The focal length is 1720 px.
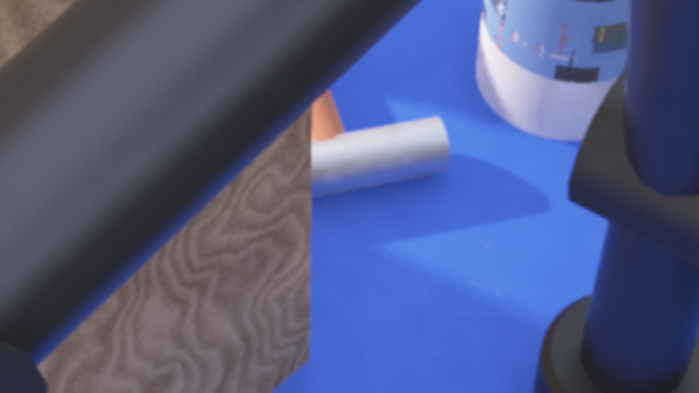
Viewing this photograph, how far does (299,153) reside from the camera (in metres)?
0.636

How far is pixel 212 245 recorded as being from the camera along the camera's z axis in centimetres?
62.6

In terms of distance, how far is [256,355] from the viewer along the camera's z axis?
704 mm

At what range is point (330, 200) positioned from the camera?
805 mm

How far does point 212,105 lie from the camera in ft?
1.014

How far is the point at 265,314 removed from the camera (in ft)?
2.261

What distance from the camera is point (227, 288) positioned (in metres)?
0.653
